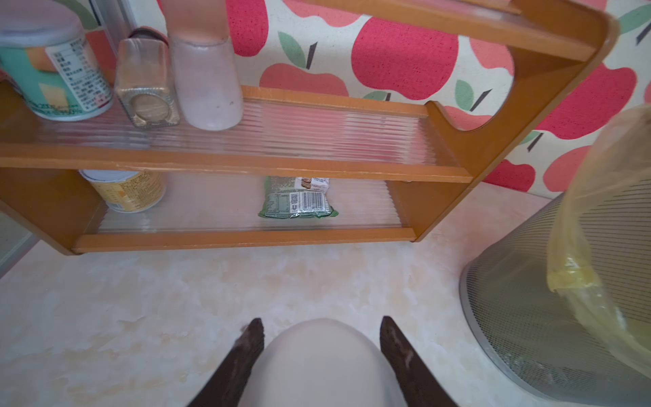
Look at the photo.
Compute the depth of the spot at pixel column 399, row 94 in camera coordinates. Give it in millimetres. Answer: 450 mm.
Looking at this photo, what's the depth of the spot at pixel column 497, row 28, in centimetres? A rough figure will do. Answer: 15 cm.
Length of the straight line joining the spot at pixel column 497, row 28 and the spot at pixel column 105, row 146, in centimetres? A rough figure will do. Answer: 32 cm.
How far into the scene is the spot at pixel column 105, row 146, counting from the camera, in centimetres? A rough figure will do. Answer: 21 cm.
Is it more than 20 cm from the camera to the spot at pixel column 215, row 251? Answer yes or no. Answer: Yes.
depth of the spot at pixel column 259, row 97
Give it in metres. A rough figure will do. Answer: 0.29 m.
